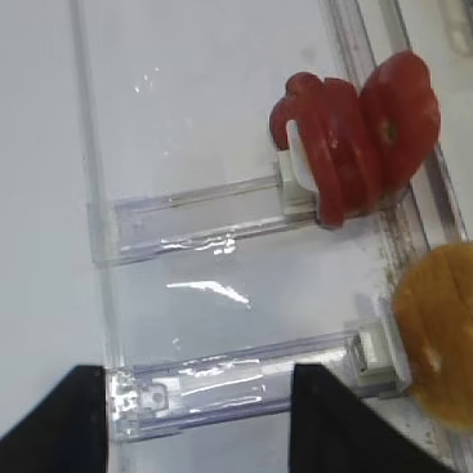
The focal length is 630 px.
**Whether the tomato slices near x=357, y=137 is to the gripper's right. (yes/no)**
Yes.

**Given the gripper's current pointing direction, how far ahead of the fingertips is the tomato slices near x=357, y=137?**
21.6 cm.

